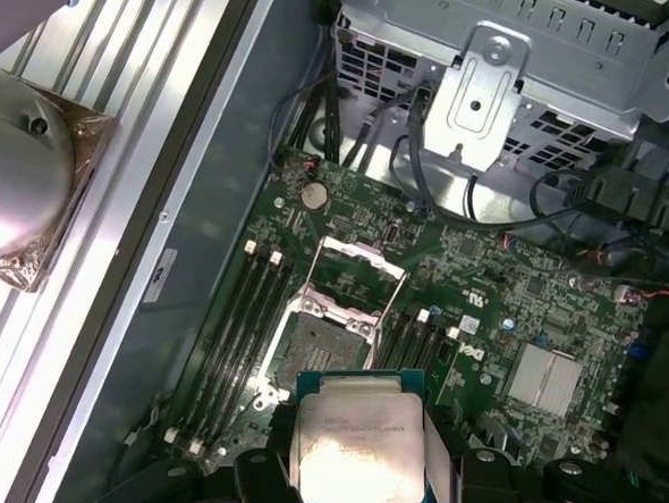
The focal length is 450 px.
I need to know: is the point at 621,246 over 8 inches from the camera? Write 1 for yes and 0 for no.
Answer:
1
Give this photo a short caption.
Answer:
Robot gripper bringing a CPU to an open motherboard socket
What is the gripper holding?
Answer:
A CPU with a metal lid
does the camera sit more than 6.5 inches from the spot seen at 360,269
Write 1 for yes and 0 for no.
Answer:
1
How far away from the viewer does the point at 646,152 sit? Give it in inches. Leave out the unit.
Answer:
10.4
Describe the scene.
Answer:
A wrist camera looks down into an open metal computer chassis with a green circuit board inside. The board has an open processor socket with black memory slots on both sides, and cables run near a perforated metal housing at the top. Black gripper fingers are at the bottom edge, and a ribbed metal surface is on the left.
